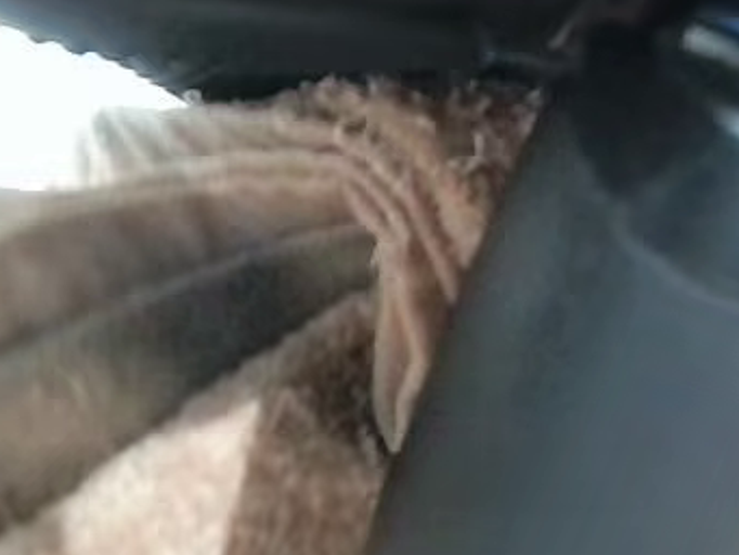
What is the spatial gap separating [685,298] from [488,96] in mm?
30

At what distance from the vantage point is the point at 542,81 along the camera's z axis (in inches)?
2.36

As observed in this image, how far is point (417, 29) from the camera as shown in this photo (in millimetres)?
58

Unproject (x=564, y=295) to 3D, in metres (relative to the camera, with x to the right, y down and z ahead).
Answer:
(0.016, 0.002, 0.054)

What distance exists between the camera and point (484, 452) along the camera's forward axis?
60mm

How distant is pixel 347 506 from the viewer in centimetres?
7.4

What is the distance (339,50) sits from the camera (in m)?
0.062

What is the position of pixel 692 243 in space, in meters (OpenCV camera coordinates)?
(0.024, -0.002, 0.048)

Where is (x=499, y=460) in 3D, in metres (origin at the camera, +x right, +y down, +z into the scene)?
(0.012, 0.017, 0.059)

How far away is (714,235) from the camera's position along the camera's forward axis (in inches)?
1.89

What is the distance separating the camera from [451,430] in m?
0.062

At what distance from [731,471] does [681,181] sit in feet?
0.082

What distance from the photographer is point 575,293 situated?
5.3cm

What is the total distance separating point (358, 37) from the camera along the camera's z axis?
0.060 metres

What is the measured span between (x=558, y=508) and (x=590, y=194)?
0.028 metres

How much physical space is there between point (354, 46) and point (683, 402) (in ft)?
0.140

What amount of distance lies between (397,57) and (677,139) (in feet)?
0.087
